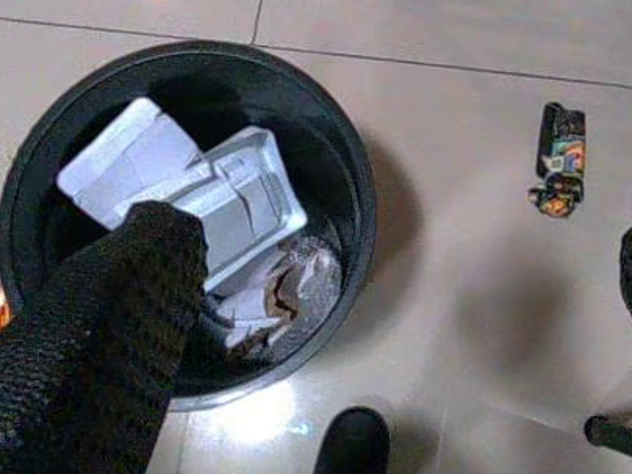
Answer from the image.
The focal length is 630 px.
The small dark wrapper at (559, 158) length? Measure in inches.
About 4.7 in, I think.
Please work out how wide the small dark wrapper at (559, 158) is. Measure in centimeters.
Around 5.2 cm across.
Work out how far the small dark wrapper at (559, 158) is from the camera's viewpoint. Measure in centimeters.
Roughly 66.7 cm.
